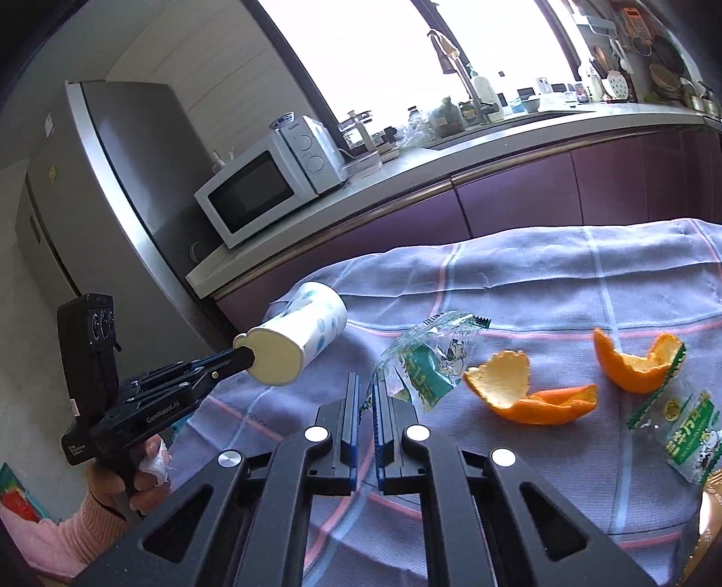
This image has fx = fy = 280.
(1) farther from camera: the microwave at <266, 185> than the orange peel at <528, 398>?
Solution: Yes
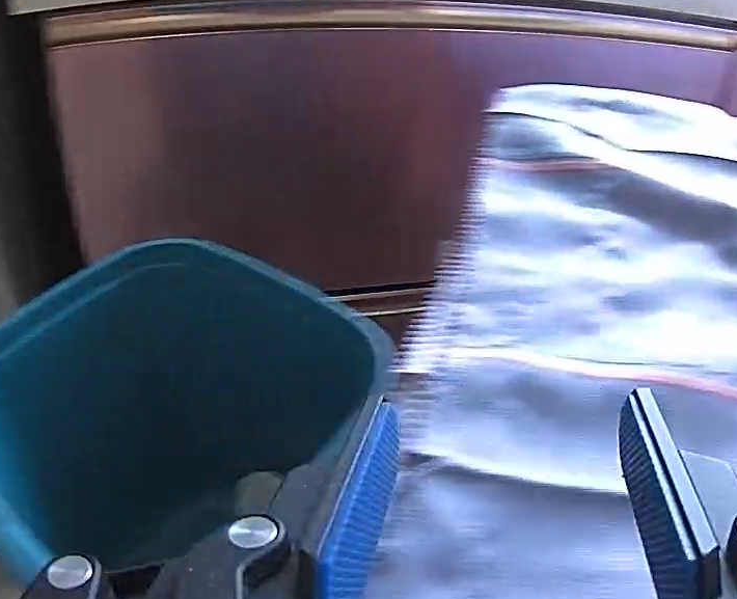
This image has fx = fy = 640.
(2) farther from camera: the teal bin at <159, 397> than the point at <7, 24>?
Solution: No
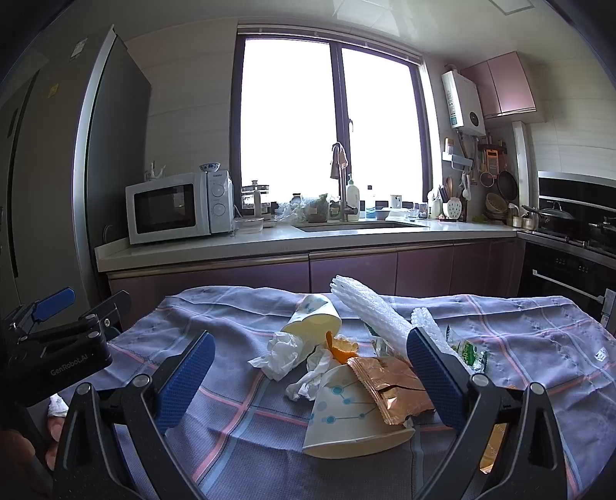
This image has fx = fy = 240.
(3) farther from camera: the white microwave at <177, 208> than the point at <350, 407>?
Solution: Yes
